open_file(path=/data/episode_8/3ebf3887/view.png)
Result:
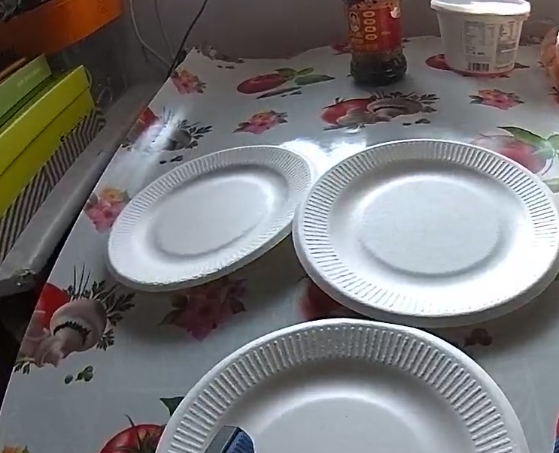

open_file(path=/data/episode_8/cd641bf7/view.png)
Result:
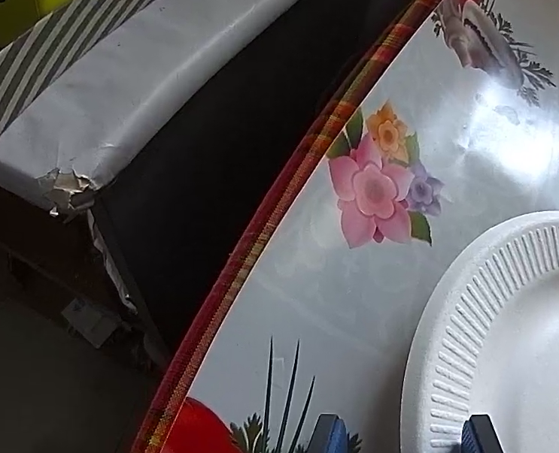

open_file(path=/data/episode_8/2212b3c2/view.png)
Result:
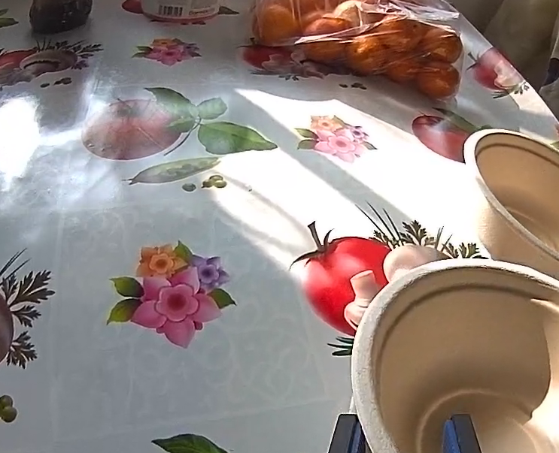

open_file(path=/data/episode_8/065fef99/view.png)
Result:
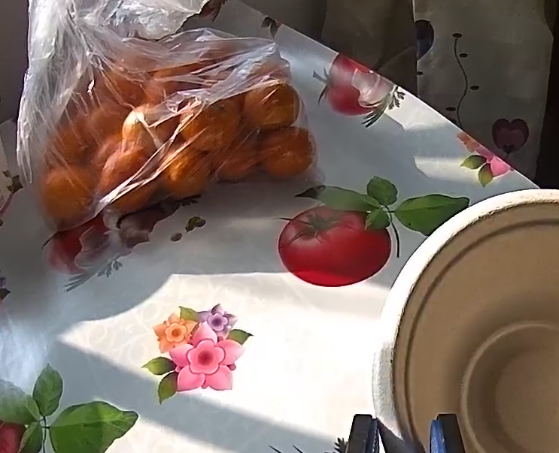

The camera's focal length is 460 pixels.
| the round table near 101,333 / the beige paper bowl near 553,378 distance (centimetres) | 23.2 |
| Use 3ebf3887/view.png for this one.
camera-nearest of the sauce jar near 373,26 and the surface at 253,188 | surface at 253,188 |
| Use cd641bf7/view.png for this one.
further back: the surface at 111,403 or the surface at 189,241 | surface at 111,403 |
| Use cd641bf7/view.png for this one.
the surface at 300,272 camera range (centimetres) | 13.5 |
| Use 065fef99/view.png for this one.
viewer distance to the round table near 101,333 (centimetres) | 24.8 |
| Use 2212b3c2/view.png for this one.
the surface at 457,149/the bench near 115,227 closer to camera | bench near 115,227 |
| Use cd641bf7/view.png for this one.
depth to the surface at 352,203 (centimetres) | 15.0 |
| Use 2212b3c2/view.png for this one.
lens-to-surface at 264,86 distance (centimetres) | 35.7 |
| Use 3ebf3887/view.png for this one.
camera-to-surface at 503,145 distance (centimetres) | 35.8 |
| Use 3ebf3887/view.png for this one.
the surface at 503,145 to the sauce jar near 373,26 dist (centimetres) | 20.7 |
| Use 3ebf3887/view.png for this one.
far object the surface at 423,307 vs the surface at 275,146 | surface at 275,146 |
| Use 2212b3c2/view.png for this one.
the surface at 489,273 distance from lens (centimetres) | 16.6 |
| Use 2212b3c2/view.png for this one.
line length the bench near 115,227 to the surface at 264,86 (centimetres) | 17.8 |
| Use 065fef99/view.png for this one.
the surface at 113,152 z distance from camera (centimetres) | 29.0 |
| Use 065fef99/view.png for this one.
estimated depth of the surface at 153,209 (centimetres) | 31.8 |
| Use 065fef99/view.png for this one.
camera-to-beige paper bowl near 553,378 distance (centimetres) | 14.6 |
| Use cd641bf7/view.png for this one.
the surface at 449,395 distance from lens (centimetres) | 11.6 |
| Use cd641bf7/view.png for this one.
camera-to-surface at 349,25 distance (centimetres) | 40.0 |
